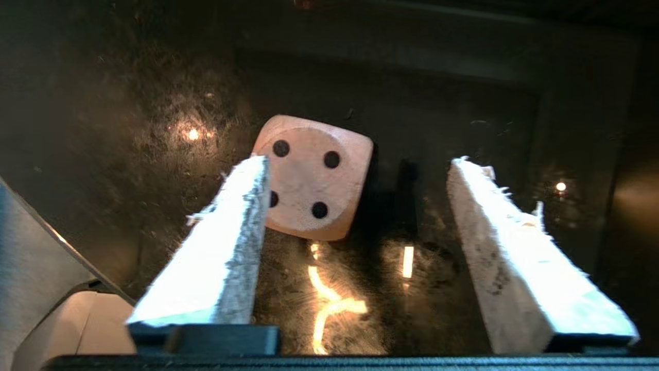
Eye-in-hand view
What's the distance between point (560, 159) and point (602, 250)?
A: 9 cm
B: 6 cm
B
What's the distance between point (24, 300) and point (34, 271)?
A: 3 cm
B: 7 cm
B
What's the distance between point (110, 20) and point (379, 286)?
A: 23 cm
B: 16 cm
A
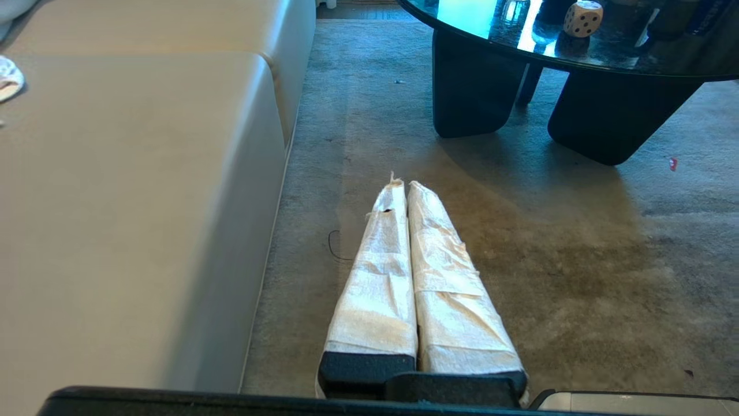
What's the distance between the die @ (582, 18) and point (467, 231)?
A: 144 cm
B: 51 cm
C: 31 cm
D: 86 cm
B
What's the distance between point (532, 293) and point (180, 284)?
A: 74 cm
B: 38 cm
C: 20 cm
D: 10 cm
A
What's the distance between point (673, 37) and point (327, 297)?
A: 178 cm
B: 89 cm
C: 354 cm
B
